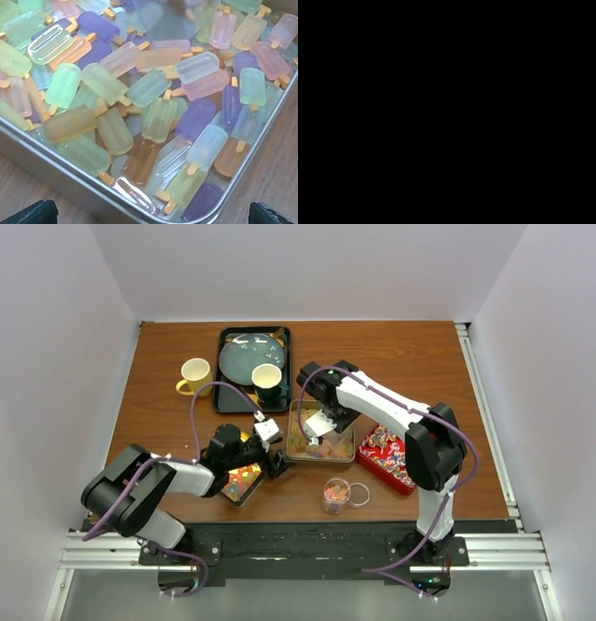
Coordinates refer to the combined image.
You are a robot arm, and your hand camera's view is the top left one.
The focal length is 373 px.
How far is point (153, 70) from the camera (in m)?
0.226
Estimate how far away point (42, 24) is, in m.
0.230
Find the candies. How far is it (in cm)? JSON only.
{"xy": [140, 101], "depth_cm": 21.6}
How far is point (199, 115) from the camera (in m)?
0.217
